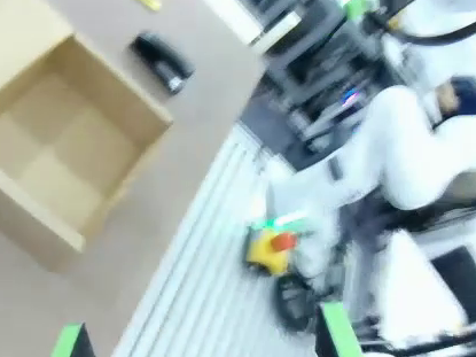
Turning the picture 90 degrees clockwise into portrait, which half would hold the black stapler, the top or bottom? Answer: top
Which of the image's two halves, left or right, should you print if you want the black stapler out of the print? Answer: right
